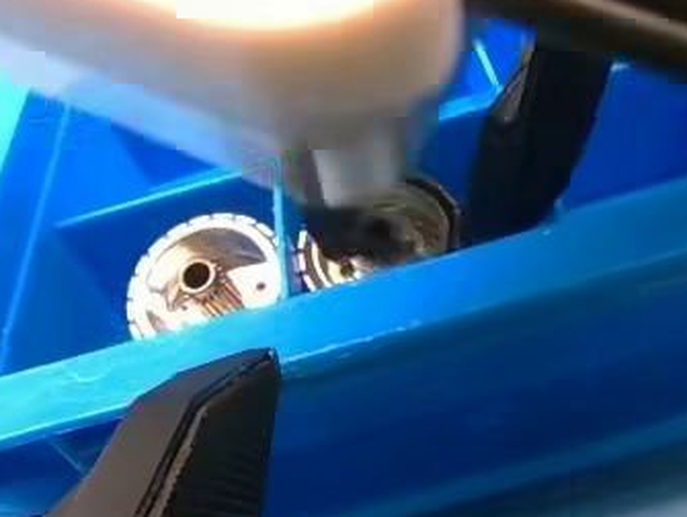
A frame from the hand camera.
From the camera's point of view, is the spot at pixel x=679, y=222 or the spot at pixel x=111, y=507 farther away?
The spot at pixel x=679, y=222 is more distant.
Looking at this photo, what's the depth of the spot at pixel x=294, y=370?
I'd estimate 11.3 centimeters.
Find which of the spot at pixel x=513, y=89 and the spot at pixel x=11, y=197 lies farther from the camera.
My answer is the spot at pixel x=11, y=197.
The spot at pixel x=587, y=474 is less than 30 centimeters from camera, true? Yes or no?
Yes.
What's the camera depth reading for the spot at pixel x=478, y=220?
The camera is 15.0 centimeters from the spot at pixel x=478, y=220.
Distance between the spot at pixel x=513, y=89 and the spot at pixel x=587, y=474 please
They're about 7.6 centimeters apart.
